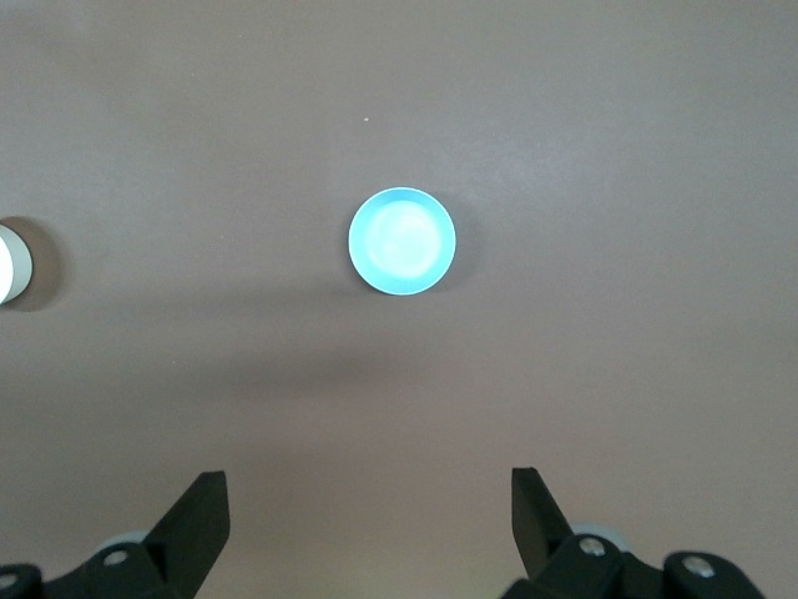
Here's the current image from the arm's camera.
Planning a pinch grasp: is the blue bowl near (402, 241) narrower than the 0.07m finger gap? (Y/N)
N
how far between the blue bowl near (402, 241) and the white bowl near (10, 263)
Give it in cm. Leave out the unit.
45.5
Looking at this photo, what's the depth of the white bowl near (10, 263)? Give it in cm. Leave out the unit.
55.4
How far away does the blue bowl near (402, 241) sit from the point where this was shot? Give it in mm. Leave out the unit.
576
